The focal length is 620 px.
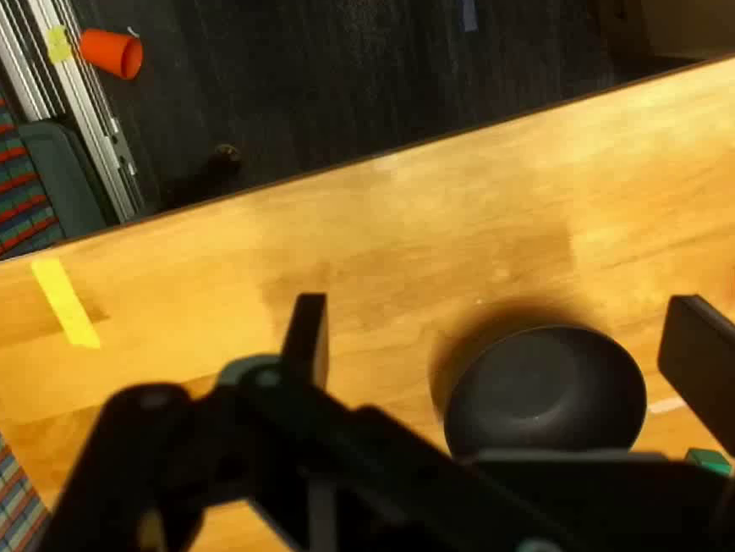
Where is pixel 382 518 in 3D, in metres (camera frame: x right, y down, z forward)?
(0.002, 0.032, 0.082)

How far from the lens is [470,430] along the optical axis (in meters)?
0.56

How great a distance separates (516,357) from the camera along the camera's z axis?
0.55 m

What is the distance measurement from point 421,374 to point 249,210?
8.50 inches

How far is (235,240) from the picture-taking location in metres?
0.52

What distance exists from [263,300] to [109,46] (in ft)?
2.59

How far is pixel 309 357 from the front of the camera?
125 millimetres

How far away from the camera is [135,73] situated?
1.14 m

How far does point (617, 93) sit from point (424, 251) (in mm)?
201

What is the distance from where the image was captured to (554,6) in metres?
1.15

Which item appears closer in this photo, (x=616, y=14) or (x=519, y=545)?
(x=519, y=545)

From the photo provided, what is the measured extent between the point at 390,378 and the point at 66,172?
0.77 m

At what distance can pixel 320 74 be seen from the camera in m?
1.19

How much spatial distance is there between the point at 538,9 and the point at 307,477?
1219 millimetres

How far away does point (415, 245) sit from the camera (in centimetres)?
53.0

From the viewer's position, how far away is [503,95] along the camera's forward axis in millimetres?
1203

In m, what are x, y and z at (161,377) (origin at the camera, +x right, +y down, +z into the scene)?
(-0.184, 0.090, 0.561)

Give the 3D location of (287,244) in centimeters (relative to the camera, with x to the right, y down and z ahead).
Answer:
(-6.7, -2.7, 52.3)

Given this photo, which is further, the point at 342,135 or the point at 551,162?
the point at 342,135

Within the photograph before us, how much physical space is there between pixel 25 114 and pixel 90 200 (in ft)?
0.54

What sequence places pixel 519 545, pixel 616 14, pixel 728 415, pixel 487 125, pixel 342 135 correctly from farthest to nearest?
pixel 342 135 > pixel 616 14 > pixel 487 125 > pixel 728 415 > pixel 519 545

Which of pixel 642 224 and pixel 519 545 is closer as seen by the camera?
pixel 519 545

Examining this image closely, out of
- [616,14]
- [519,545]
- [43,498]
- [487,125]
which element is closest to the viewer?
[519,545]
